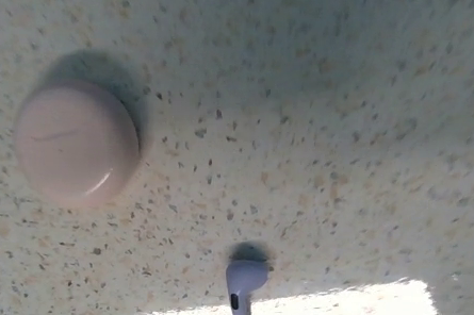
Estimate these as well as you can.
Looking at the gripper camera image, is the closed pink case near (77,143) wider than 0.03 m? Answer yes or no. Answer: yes
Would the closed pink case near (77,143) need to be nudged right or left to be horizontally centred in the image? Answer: right
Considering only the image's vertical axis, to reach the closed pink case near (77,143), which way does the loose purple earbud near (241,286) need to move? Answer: up
